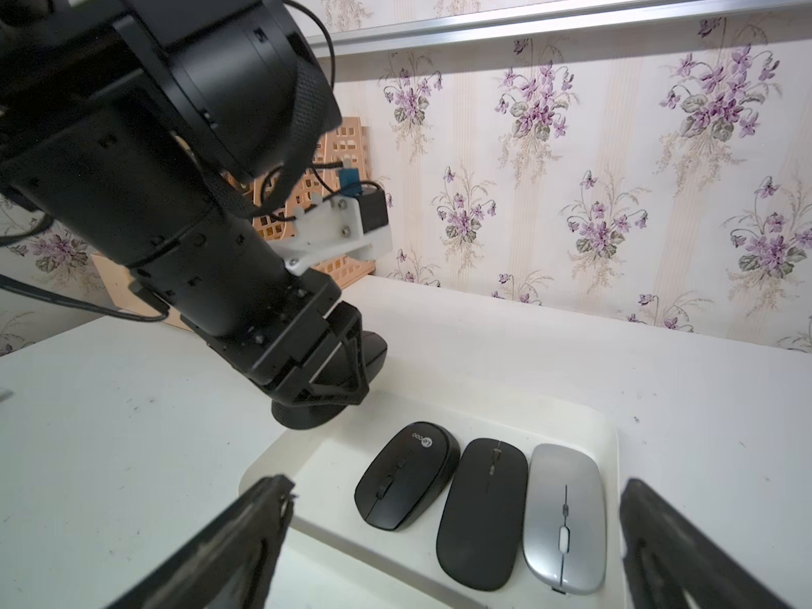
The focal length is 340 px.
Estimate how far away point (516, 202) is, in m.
0.601
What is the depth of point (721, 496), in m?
0.288
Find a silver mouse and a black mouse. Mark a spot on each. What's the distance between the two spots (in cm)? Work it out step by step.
Silver mouse: pixel (564, 533), depth ≈ 24.8 cm
Black mouse: pixel (478, 537), depth ≈ 24.6 cm
Difference across the image ≈ 6.2 cm
Depth difference = 24.8 - 24.6 = 0.2 cm
Total distance = √(difference across the image² + depth difference²) = √(6.2² + 0.2²) = 6.2 cm
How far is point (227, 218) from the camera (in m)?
0.176
